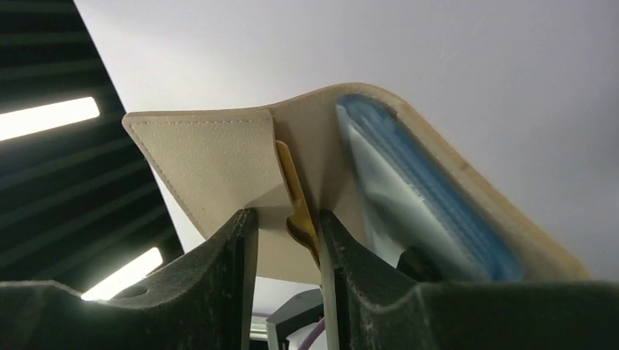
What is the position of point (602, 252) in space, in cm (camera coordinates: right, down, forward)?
(42.4, 11.2, 56.0)

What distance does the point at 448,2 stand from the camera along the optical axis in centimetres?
52.0

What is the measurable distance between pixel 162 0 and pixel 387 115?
29.36 inches

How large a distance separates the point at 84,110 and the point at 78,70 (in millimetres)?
214

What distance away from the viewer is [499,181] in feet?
1.907

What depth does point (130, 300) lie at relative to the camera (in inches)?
2.53

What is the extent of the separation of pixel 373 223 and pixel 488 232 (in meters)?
0.049

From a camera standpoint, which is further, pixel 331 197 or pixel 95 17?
pixel 95 17

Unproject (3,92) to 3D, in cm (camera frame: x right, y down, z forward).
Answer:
(-134.9, -36.5, 162.9)

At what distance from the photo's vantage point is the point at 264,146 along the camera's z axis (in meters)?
0.123

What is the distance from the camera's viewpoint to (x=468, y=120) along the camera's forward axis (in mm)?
567

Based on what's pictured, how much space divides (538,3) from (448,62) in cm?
12.5

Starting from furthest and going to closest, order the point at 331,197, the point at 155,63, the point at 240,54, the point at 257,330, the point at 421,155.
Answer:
the point at 257,330, the point at 155,63, the point at 240,54, the point at 331,197, the point at 421,155

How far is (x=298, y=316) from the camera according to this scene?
1.310 ft

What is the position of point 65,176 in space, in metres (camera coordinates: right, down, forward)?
(-1.190, 0.009, 1.821)

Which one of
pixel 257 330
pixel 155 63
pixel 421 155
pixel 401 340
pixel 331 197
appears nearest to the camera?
pixel 401 340

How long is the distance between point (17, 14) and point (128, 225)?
1148 millimetres

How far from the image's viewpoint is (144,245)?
2.169 metres

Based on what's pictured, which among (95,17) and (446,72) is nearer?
(446,72)

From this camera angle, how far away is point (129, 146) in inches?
85.22

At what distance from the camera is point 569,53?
487mm

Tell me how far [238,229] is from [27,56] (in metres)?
2.153

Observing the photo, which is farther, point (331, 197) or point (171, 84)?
point (171, 84)
